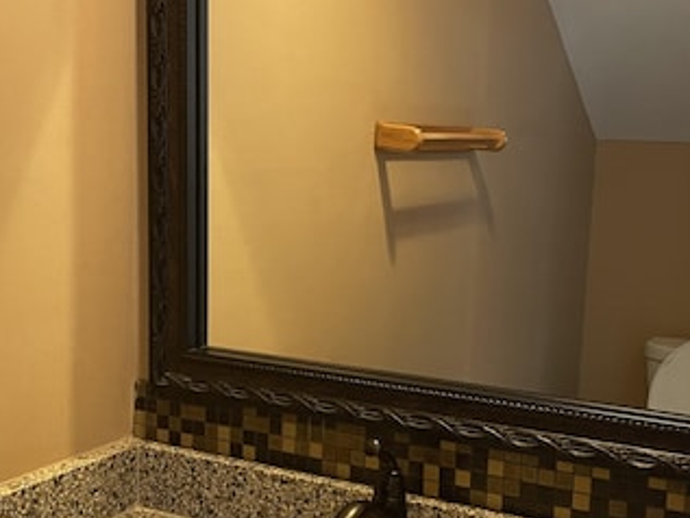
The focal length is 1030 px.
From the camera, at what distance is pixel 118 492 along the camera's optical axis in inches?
57.9

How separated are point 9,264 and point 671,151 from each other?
82 cm

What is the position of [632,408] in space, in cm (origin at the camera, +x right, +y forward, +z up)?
(34, 121, -18)

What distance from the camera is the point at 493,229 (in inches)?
54.6

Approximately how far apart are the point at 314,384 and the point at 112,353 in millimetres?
308

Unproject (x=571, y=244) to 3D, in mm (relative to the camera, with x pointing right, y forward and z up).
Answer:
(288, 1308, 17)

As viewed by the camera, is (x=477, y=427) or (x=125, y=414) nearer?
(x=477, y=427)

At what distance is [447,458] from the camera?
4.30 ft

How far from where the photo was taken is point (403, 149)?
1.47 metres

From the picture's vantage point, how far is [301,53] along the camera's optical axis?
1501 millimetres

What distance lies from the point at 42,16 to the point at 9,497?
2.00ft

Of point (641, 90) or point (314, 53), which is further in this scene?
point (314, 53)

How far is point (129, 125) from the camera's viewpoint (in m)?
1.49

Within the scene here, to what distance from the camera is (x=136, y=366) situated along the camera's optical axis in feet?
5.01

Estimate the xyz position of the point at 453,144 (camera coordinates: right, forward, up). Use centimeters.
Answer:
(15, 142, 16)

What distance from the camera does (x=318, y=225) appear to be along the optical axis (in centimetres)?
151

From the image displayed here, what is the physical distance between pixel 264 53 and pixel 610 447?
2.41 ft

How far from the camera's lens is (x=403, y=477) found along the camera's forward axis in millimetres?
1304

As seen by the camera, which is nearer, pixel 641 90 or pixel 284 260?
pixel 641 90

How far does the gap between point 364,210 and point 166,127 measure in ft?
1.00

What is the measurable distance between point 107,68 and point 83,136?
11cm
